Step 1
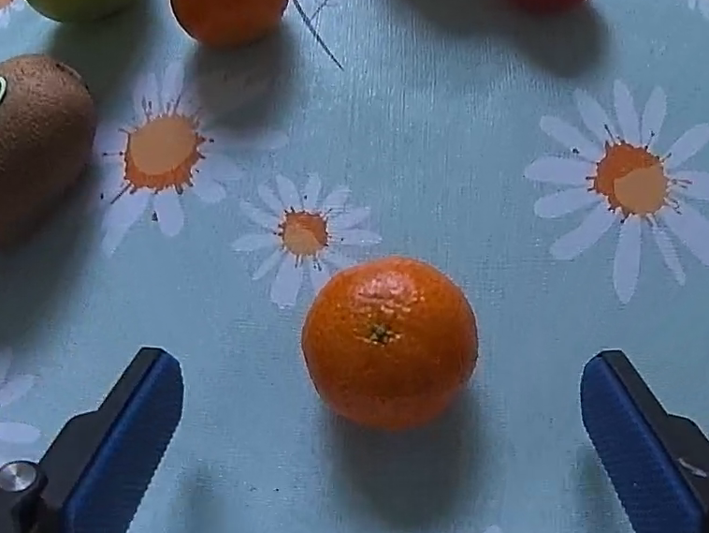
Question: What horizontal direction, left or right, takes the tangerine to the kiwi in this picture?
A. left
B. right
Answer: A

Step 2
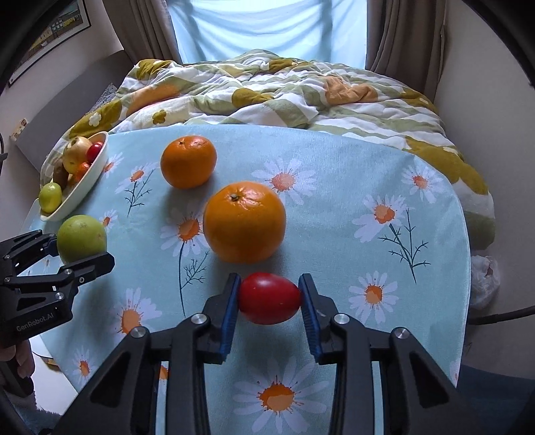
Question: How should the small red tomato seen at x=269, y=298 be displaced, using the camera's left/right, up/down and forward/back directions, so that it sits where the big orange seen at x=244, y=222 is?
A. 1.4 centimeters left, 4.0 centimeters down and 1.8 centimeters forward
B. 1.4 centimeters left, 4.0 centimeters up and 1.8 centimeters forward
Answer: B

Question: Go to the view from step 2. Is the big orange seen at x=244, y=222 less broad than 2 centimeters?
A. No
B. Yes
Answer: A

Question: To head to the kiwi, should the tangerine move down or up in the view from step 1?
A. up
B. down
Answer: A

